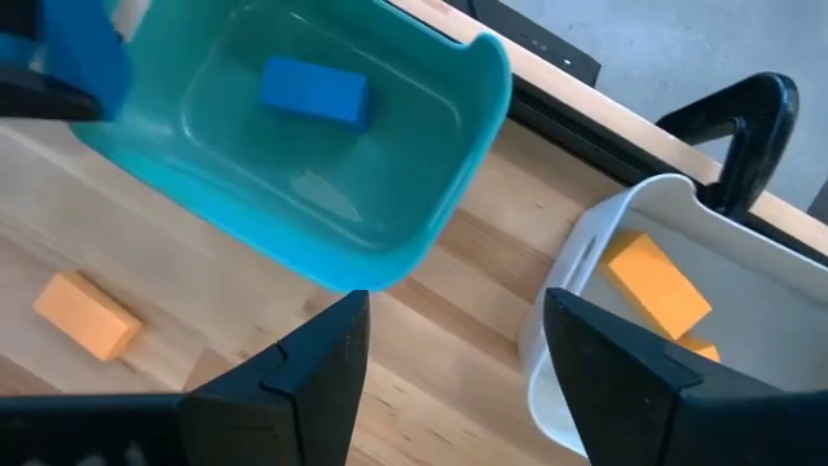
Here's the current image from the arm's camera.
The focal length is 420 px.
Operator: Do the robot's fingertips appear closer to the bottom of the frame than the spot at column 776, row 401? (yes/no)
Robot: No.
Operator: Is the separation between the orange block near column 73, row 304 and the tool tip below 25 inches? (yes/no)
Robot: Yes.
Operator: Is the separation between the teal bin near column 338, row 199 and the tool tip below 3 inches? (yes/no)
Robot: No.
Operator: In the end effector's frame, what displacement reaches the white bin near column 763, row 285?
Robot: Right: 8.3 inches; down: 2.8 inches; forward: 5.8 inches.
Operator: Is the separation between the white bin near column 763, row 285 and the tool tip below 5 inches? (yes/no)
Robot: No.
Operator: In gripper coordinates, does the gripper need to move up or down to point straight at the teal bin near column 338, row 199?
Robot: Down.
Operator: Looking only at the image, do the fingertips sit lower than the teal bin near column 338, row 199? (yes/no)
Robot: Yes.
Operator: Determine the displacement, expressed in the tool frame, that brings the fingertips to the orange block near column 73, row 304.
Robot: Left: 9.5 inches; down: 3.3 inches; forward: 5.6 inches.
